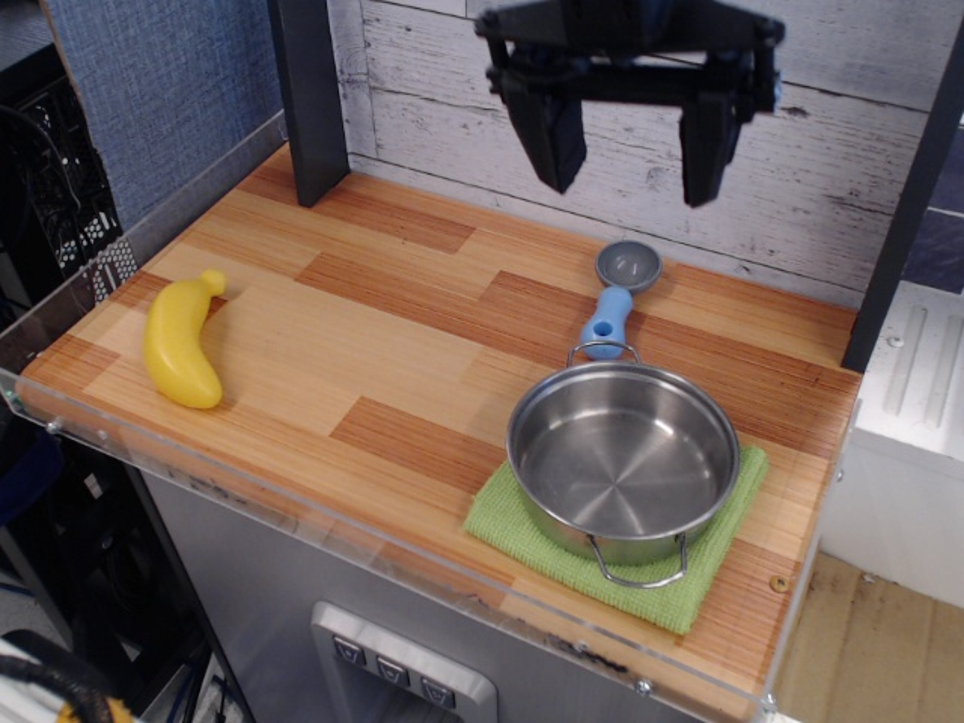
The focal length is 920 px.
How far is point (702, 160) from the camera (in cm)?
30.8
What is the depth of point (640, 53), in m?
0.287
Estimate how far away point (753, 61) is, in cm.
28.3
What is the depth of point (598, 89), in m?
0.314
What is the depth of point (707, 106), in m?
0.289
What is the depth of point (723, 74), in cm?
28.8
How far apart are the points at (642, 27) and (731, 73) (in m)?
0.032
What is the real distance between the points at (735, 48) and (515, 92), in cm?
7.6
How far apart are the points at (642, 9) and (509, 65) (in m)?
0.059
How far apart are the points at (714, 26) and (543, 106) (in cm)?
6.3
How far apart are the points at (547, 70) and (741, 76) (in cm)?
6.7
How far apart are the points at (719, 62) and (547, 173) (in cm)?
7.9
